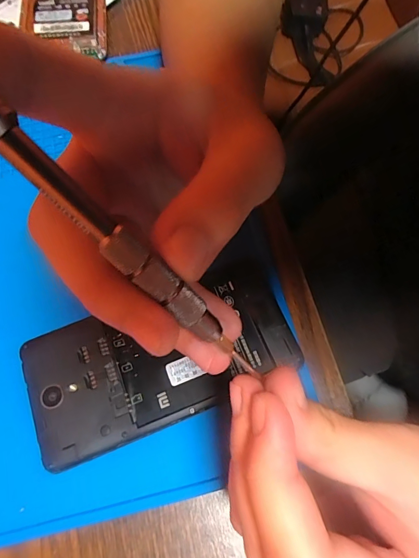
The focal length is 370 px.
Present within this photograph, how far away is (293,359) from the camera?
0.207 meters

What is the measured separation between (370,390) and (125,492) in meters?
0.456

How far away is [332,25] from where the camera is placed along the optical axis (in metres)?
0.727

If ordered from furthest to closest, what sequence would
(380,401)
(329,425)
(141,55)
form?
(380,401)
(141,55)
(329,425)

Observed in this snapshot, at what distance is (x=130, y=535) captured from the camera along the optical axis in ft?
0.614

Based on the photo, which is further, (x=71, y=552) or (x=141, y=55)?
(x=141, y=55)

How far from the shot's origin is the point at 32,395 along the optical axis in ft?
0.664

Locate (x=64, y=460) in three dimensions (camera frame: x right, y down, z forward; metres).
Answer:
(-0.075, 0.093, 0.192)

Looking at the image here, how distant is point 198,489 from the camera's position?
190 millimetres

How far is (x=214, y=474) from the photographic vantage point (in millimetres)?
194

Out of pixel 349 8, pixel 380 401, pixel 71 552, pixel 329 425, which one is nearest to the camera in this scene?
pixel 329 425

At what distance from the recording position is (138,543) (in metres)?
0.186

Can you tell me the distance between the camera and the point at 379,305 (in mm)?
490

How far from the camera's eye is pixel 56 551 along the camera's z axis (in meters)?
0.185

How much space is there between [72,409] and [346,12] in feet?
2.834

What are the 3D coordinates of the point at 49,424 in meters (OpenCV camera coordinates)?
(-0.085, 0.077, 0.197)

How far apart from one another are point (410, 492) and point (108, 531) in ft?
0.474

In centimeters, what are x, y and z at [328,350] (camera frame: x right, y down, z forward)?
(6.9, 4.2, 21.8)

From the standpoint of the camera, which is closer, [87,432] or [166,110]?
[166,110]

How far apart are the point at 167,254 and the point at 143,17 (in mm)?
325

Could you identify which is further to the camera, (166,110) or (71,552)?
(71,552)

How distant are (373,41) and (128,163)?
2.687 feet
